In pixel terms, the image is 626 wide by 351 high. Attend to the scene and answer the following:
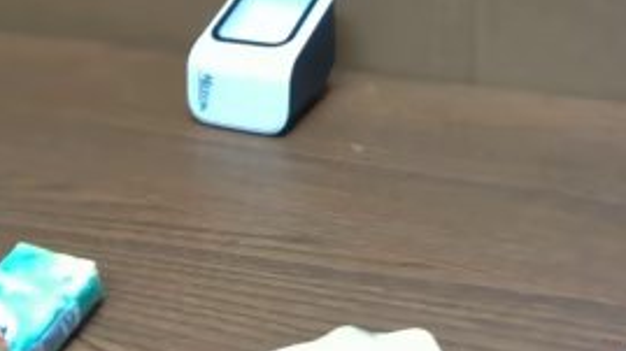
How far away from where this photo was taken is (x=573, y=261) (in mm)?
429

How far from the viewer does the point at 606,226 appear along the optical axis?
457 millimetres

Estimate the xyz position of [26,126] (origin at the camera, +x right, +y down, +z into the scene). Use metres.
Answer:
(-0.239, -0.041, 0.610)

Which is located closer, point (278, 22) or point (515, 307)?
point (515, 307)

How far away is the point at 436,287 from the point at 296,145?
0.185 m

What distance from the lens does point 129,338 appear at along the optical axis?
0.385m

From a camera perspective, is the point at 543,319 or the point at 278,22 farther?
the point at 278,22

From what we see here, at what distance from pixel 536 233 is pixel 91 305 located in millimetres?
253

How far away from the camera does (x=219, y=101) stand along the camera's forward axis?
578mm

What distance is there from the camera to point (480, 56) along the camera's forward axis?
0.635 m

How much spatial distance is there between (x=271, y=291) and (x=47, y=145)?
261 mm

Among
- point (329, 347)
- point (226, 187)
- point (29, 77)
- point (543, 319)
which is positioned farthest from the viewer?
point (29, 77)

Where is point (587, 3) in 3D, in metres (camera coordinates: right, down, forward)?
(0.208, -0.132, 0.581)

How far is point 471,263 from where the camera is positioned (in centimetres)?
43.0

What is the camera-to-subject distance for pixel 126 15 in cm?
77.4

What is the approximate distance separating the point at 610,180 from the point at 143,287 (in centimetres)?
30.1

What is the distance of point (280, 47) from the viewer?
56.0 cm

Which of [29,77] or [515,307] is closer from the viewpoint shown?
[515,307]

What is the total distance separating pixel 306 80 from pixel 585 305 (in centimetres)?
27.3

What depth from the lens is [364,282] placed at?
0.418 meters

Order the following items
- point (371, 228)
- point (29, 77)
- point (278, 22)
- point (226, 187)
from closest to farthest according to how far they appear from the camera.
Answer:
1. point (371, 228)
2. point (226, 187)
3. point (278, 22)
4. point (29, 77)

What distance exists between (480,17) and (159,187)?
0.297 meters

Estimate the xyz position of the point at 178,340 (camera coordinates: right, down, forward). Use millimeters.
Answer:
(-69, 82, 384)
